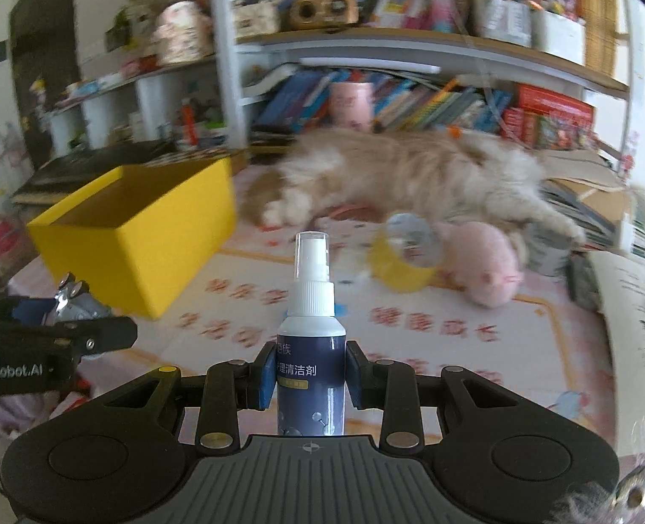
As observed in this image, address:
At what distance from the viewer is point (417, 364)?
263 millimetres

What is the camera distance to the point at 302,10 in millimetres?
520

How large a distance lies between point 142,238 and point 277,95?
60.2 cm

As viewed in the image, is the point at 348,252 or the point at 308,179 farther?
the point at 308,179

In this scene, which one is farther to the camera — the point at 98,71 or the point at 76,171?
the point at 98,71

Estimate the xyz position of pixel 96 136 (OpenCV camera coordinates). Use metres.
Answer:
(-0.929, -0.533, 0.992)

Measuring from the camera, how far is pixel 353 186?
50.7 cm

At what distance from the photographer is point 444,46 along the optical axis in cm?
53.4

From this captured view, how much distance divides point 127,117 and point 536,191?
4.872ft

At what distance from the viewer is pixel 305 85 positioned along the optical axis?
683 mm

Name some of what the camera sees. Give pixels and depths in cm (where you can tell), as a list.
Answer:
- truck [72, 302]
- pink plush toy [486, 262]: 29.2 cm
- spray bottle [312, 338]: 11.9 cm
- yellow box [151, 228]: 28.8 cm

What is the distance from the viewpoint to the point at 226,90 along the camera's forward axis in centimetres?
65.6

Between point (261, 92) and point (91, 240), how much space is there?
57.5 centimetres

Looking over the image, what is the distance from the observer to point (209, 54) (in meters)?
0.667

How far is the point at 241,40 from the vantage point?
23.27 inches

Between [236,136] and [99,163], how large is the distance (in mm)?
524

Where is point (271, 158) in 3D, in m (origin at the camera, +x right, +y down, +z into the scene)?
(-0.127, -0.262, 0.764)

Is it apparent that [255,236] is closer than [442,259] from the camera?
No
